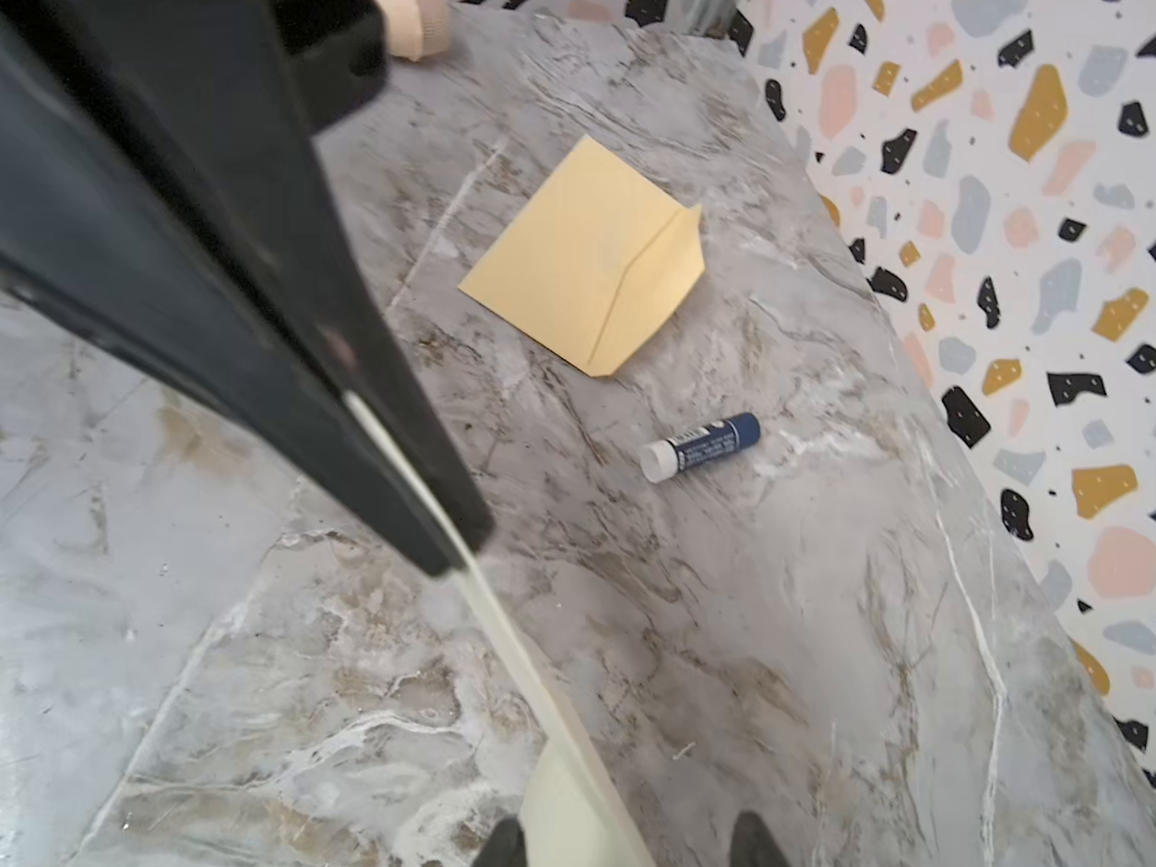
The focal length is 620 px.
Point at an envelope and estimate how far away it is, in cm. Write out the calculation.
Position in the image: (581, 252)
Edges: (522, 209), (674, 313)
Apparent size = sqrt((674 - 522)^2 + (313 - 209)^2) = 184 px
Physical size: about 14.4 cm
Depth = focal length * physical size / apparent size = 620 * 14.4 / 184 = 48.5 cm
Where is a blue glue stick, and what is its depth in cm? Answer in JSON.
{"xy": [701, 445], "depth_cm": 44.0}
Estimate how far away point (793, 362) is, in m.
0.55
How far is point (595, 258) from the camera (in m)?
0.50
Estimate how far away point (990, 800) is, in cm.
45.0
